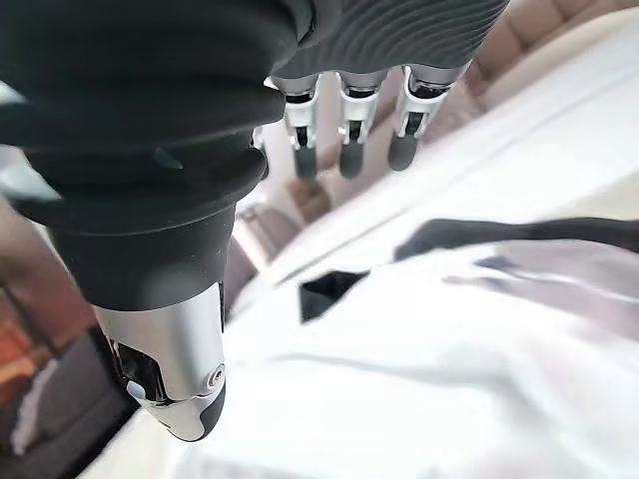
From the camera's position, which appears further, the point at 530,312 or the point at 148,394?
the point at 530,312

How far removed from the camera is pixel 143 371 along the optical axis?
0.266ft

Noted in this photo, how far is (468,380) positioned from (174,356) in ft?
0.451

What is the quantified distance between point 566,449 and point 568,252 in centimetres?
10.5

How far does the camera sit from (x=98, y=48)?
0.147 ft

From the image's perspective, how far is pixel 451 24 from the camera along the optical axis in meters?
0.080

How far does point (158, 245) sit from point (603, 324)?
18.2cm

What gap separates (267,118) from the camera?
67mm

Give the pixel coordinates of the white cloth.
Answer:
(449, 349)

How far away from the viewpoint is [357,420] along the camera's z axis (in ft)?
0.571

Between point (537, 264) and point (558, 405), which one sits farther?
point (537, 264)

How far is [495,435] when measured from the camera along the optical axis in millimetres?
129

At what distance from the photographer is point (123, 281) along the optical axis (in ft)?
0.219

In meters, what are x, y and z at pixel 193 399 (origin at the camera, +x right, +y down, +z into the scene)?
(-0.033, 0.042, 0.093)

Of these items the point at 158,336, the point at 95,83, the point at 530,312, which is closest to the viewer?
the point at 95,83

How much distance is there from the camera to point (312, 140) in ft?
0.533

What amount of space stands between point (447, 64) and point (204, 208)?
3.44 inches

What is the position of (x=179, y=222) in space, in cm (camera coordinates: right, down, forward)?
(-2.5, -0.7, 6.3)
